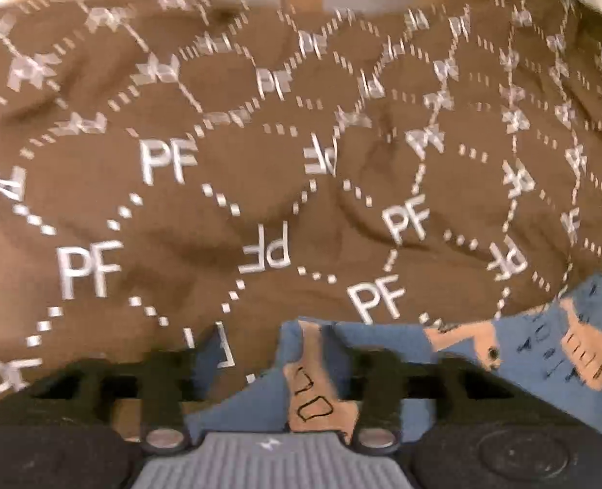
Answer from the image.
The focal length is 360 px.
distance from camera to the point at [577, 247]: 0.234 meters
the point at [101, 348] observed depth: 0.144 meters
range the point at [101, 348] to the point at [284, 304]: 0.099 meters
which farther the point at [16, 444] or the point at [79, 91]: the point at [79, 91]
